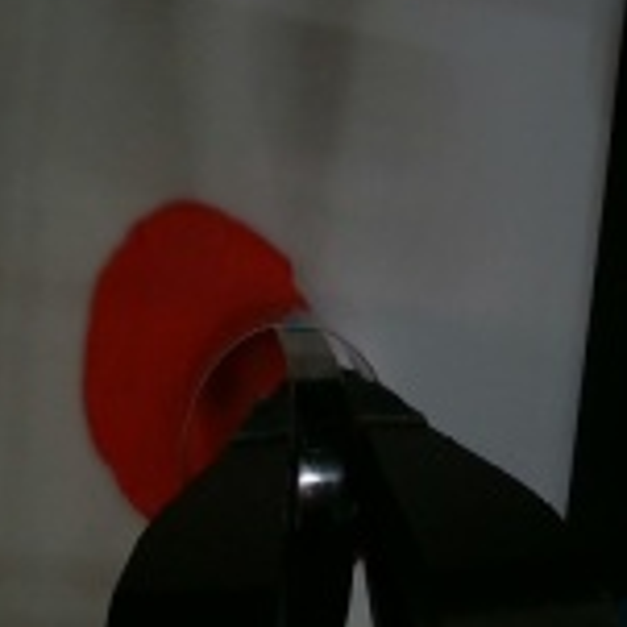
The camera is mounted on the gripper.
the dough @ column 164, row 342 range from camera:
0.21 meters
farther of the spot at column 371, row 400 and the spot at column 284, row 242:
The spot at column 284, row 242
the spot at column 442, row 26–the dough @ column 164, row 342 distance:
0.12 meters
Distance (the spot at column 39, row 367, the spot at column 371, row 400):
0.13 meters
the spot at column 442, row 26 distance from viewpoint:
0.22 meters
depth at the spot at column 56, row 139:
0.20 meters
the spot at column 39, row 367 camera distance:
0.20 meters
